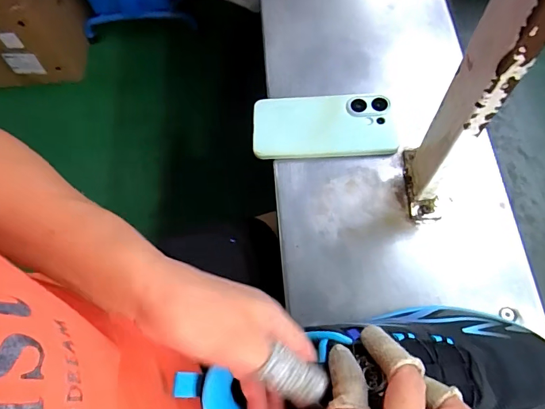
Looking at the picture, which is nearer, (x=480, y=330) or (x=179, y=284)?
(x=179, y=284)

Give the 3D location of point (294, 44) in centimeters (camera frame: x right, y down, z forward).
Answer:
(2.9, -20.8, 53.6)

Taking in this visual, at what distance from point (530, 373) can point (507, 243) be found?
144mm

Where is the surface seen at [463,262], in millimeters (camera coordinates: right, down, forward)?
(191, 58, 412)

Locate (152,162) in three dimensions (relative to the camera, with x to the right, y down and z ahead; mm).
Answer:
(-481, -167, 1658)

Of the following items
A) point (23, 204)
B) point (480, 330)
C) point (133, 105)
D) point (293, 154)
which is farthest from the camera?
point (133, 105)

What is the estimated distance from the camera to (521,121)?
0.48 metres

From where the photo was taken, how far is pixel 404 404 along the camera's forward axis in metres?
0.22

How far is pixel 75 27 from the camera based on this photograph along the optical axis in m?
1.37

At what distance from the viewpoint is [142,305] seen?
0.23 m

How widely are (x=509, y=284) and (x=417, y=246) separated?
0.09m

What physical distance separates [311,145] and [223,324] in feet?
0.94

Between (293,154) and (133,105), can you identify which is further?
(133,105)

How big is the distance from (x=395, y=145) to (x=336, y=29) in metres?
0.18

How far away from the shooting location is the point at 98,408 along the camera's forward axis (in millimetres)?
204

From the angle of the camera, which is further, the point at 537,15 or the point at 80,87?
the point at 80,87

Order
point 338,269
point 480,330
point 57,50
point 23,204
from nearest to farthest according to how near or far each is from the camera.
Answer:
point 23,204
point 480,330
point 338,269
point 57,50

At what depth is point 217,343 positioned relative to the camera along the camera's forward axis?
21.9 centimetres

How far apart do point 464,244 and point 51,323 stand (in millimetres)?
371

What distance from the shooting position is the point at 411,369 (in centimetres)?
23.8

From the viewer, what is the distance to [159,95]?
160.2cm

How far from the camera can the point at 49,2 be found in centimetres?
121.0
